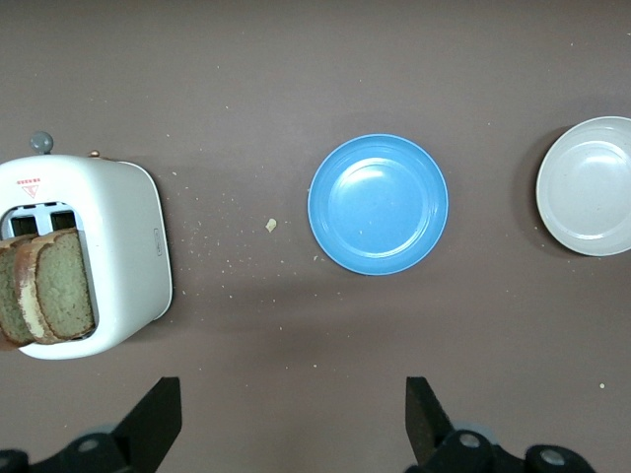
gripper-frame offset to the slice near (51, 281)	Left by 10 inches, then up by 0 inches, then forward by 8 inches.
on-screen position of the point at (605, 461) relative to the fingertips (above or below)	Below.
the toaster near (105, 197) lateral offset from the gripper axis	Left by 9 inches.
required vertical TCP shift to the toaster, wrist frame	Up by 3 inches.
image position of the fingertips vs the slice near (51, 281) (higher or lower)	Lower.
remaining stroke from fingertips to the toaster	10 inches.
